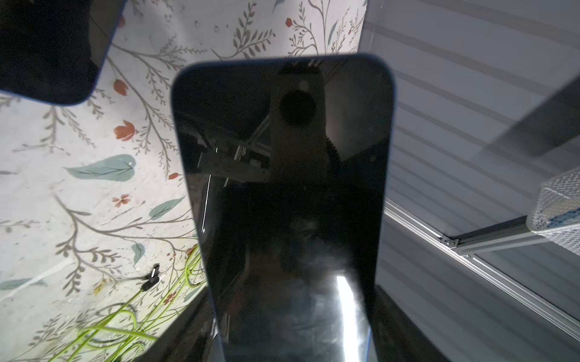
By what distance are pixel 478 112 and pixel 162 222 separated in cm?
48.7

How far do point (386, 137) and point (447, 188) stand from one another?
22.46 inches

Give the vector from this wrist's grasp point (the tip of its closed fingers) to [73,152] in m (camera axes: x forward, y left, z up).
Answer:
(0.013, 0.115, 0.065)

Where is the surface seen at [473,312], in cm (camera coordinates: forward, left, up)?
(58.7, -53.3, -35.6)

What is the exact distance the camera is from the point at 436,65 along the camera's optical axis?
336mm

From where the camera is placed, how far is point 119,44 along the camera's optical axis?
0.10 metres

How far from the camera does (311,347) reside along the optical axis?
0.09 metres

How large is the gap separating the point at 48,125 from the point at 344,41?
1.065 ft

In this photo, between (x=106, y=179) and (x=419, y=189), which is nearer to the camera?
(x=106, y=179)

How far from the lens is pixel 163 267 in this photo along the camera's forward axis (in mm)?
221

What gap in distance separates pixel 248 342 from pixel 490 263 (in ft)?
2.66

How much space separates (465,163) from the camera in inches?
16.77

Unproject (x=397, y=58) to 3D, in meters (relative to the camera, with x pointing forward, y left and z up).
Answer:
(0.365, -0.194, 0.207)

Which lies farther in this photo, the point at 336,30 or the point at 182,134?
the point at 336,30

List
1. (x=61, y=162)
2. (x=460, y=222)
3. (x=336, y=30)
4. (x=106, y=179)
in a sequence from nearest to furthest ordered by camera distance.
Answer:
(x=61, y=162), (x=106, y=179), (x=336, y=30), (x=460, y=222)

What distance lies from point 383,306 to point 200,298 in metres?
0.07

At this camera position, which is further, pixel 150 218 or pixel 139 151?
pixel 150 218

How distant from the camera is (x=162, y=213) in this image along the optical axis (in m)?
0.18

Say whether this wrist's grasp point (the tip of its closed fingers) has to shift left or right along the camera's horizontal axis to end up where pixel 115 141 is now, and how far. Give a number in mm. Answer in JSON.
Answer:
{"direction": "left", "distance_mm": 104}

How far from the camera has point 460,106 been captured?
0.35 m

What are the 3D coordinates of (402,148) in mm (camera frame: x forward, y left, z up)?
(506, -282, 76)

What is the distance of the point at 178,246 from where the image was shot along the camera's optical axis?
0.22 m

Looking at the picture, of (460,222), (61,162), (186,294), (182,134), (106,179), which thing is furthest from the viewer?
(460,222)

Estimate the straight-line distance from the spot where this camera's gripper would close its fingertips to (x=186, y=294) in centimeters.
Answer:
27.1

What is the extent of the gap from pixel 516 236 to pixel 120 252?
0.68 meters

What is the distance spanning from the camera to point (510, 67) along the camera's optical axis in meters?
0.28

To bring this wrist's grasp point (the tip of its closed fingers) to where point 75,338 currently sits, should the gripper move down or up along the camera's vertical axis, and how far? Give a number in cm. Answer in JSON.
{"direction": "down", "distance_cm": 7.5}
